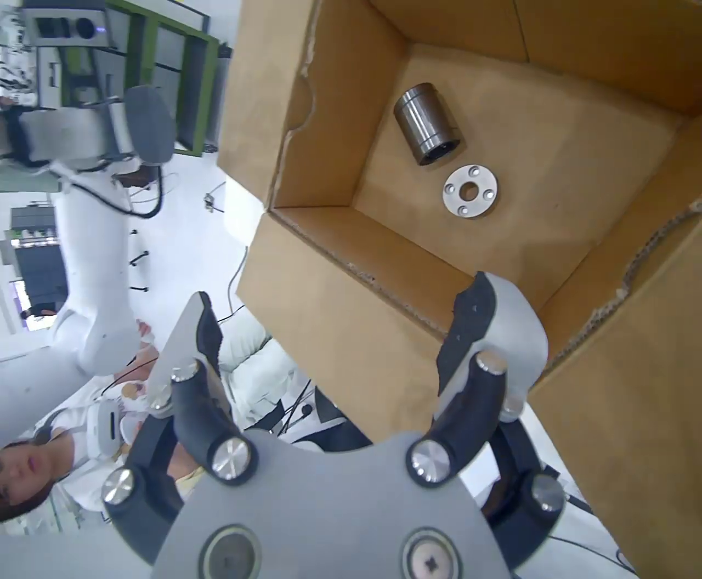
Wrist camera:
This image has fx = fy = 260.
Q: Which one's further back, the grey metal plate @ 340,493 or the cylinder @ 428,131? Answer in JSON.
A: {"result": "cylinder"}
